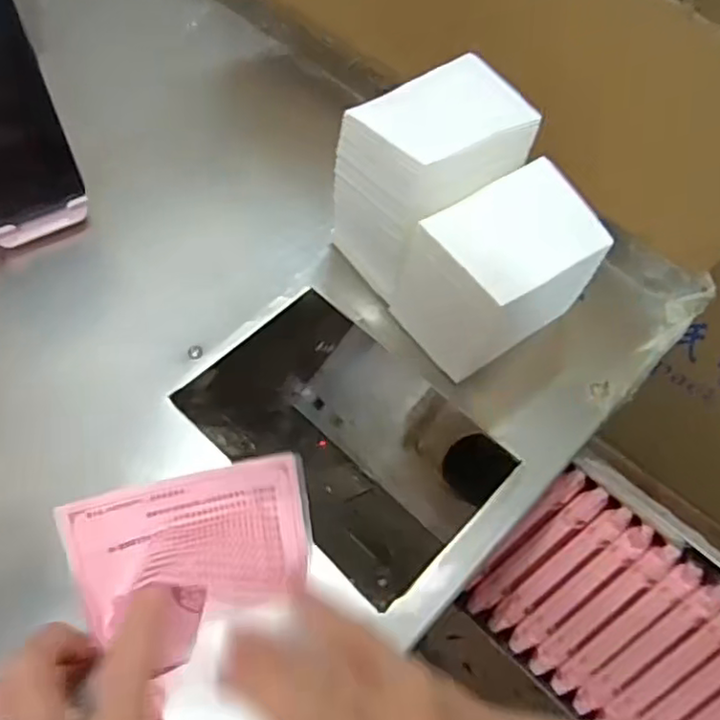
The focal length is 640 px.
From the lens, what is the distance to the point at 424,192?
352 millimetres

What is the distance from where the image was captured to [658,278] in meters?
0.46

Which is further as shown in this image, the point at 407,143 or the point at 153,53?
the point at 153,53

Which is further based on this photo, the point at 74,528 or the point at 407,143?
the point at 407,143

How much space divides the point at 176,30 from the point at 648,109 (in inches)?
15.67

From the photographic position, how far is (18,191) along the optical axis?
0.40 meters

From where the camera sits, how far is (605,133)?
0.43 metres

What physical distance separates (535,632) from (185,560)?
0.824 ft

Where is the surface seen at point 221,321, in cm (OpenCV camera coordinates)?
(-9.9, -2.7, 44.5)

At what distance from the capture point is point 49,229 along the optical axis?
42.1 cm

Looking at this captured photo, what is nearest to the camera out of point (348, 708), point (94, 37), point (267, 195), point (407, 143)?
point (348, 708)

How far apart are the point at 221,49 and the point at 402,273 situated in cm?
30.7

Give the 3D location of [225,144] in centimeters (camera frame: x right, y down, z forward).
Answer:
(-10.7, -17.0, 49.5)

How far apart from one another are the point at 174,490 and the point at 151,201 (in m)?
0.24

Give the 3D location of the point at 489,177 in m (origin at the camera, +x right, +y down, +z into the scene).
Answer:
(0.074, -0.107, 0.385)

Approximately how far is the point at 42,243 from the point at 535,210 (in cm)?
32.7

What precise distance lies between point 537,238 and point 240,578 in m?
0.24

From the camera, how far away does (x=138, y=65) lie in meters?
0.52

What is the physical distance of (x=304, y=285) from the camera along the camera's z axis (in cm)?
43.6

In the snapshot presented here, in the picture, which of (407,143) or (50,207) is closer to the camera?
(407,143)

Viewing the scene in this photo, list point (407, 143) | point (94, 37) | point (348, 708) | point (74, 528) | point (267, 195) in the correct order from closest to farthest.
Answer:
1. point (348, 708)
2. point (74, 528)
3. point (407, 143)
4. point (267, 195)
5. point (94, 37)

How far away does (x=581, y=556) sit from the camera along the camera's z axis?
420mm

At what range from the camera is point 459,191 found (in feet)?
1.21
